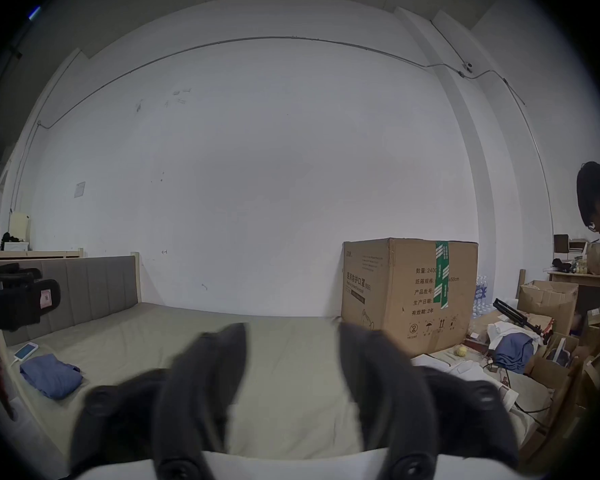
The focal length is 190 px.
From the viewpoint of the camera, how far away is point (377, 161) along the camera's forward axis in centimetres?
130.6

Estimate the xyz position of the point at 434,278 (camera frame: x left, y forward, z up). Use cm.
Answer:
(-54.2, 64.4, -14.9)

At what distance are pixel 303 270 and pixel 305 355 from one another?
59.6cm

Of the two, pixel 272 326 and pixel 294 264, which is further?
pixel 294 264

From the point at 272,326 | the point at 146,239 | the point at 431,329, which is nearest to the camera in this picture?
the point at 431,329

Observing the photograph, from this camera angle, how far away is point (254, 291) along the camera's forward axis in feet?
3.94

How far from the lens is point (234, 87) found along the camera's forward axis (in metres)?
1.26

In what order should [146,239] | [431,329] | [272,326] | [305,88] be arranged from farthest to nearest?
[305,88] > [146,239] > [272,326] > [431,329]

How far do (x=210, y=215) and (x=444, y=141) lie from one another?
7.176 feet

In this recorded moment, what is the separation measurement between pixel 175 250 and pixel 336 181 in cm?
122.4

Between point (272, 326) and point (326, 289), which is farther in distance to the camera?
point (326, 289)

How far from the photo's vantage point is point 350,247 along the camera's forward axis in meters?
1.11

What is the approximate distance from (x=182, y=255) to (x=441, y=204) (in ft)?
6.80

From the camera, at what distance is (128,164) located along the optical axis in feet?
3.80

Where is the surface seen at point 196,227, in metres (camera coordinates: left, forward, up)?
(0.703, 1.192, 0.091)

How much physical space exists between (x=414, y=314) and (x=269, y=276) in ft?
2.86

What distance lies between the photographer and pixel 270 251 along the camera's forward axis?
1.22 meters

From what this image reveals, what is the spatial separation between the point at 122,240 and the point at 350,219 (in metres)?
1.80

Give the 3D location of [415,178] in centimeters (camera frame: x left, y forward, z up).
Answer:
(-92.6, 132.8, 49.3)

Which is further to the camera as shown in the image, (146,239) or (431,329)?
(146,239)

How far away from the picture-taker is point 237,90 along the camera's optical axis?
1.26 meters

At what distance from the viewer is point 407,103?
1372 millimetres

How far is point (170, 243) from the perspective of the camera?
1170 millimetres
